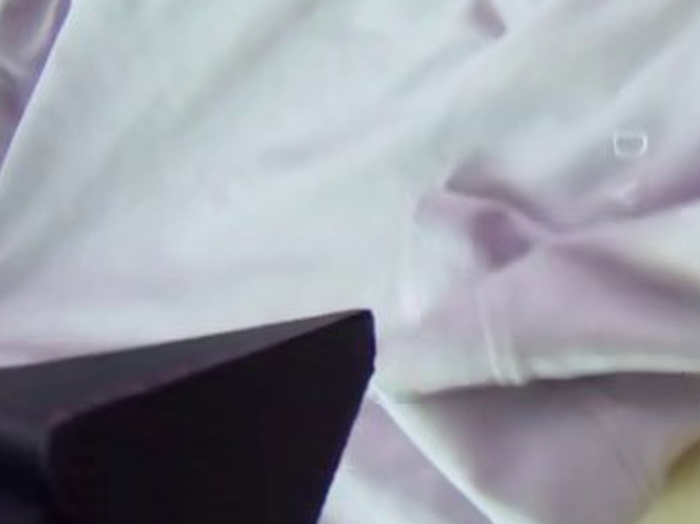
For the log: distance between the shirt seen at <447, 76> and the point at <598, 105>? Close to 5.5 cm.
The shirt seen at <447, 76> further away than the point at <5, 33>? no
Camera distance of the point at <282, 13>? Close to 26.6 cm.
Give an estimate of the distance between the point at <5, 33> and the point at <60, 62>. Roughly 4.9 cm in a straight line.
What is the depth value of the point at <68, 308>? I'd estimate 38.4 cm.
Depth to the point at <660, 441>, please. About 18.7 cm from the camera.
